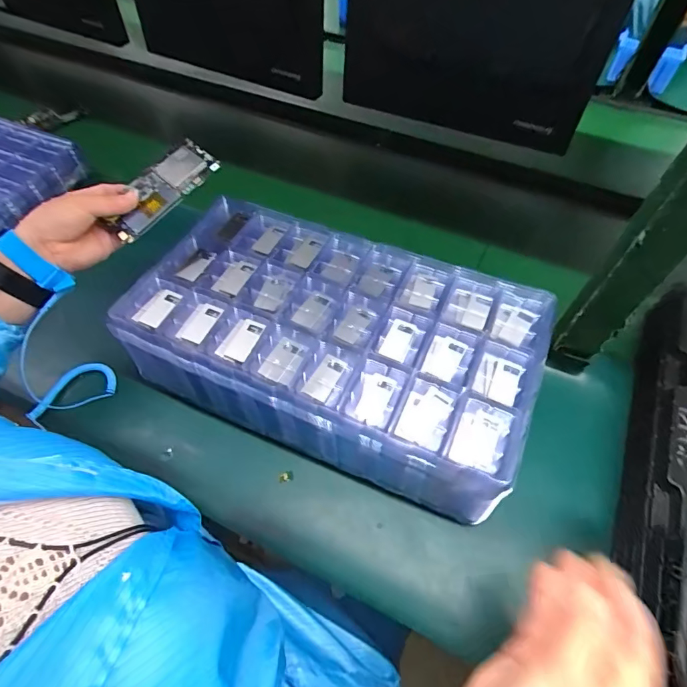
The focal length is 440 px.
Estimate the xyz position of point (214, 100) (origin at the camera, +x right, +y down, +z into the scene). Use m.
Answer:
(-0.255, -0.482, 0.876)

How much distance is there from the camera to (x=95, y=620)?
0.655 ft

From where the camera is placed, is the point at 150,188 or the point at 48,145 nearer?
the point at 150,188

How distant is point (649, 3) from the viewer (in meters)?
1.031

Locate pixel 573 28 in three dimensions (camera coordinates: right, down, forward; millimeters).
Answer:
(315, -432, 605)

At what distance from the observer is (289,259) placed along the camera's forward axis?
1.552ft

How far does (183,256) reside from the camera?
1.564 ft

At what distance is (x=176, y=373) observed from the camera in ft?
1.445

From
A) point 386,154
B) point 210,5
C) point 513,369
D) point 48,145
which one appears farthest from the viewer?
point 210,5

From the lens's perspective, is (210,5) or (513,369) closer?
(513,369)

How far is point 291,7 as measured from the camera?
0.933 meters

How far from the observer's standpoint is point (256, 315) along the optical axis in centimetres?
43.2

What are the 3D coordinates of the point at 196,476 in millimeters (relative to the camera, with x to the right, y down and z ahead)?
(-151, 136, 452)

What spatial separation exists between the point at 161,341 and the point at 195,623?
241mm

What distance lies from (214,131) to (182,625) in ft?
2.836

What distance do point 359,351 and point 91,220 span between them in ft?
0.954

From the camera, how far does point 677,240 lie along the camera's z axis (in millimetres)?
352

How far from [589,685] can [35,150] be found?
2.830ft

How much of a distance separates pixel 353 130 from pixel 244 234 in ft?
1.475

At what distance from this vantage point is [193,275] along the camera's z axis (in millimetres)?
459

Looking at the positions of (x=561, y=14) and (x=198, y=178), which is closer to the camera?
(x=198, y=178)

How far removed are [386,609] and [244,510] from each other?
6.17 inches

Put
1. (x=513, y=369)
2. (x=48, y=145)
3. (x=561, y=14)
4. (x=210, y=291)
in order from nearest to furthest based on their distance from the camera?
(x=513, y=369)
(x=210, y=291)
(x=561, y=14)
(x=48, y=145)
